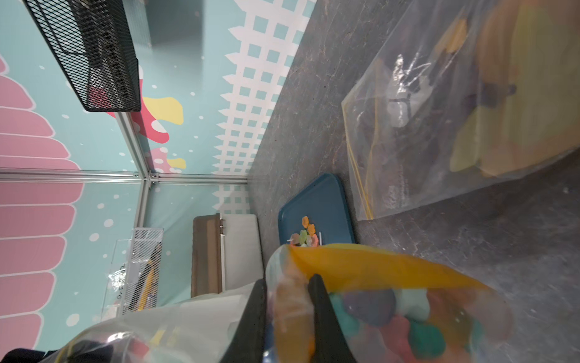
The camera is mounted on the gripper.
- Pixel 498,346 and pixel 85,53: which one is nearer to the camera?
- Pixel 498,346, I think.
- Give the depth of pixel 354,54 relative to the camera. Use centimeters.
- Somewhere near 31.2 centimetres.
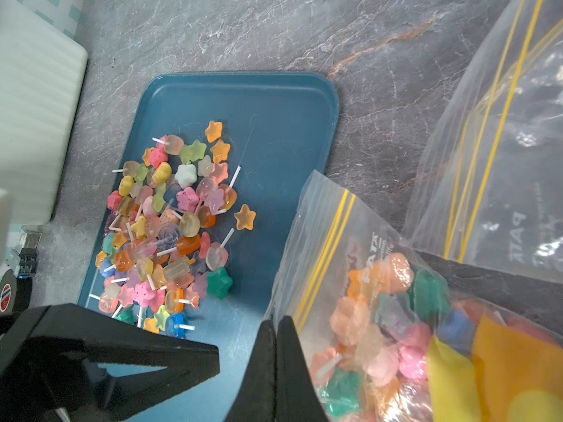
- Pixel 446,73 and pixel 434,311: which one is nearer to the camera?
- Pixel 434,311, I think.
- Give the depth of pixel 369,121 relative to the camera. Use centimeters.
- Somewhere near 18.3 centimetres.
